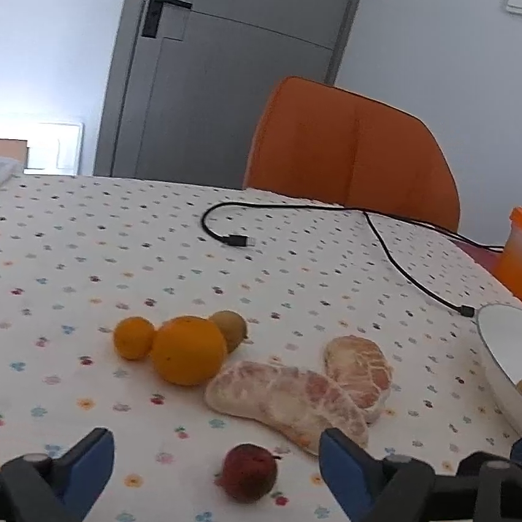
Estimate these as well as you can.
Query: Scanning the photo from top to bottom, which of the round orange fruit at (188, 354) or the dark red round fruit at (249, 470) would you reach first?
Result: the round orange fruit
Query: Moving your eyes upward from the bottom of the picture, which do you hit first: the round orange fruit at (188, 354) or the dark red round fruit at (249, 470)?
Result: the dark red round fruit
